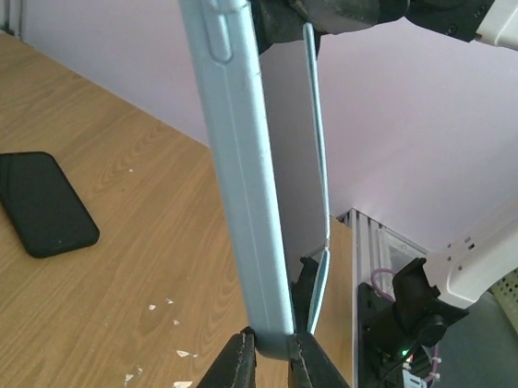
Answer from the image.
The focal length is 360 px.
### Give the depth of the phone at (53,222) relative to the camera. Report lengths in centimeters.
roughly 39.9 centimeters

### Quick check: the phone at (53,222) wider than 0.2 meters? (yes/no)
no

